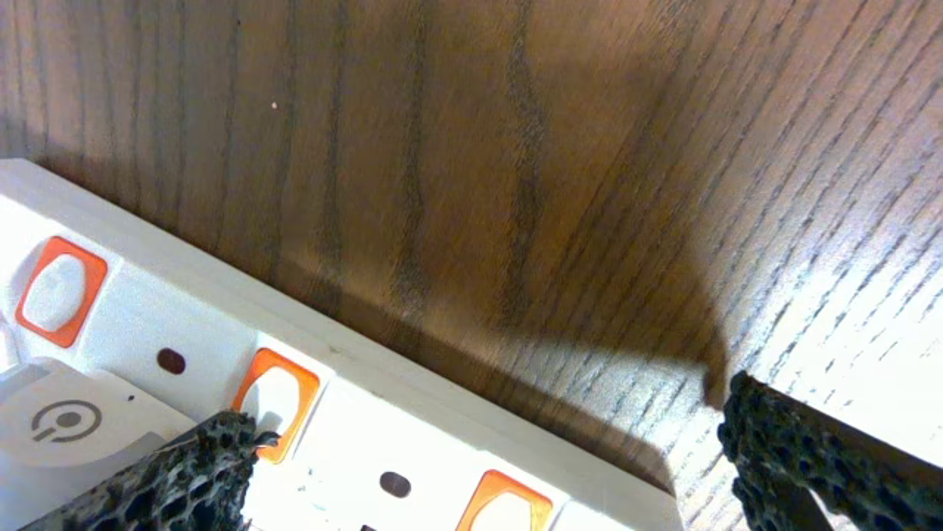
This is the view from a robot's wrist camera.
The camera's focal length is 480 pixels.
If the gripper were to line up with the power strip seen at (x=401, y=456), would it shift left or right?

Horizontally, the power strip seen at (x=401, y=456) is offset from the gripper to the left.

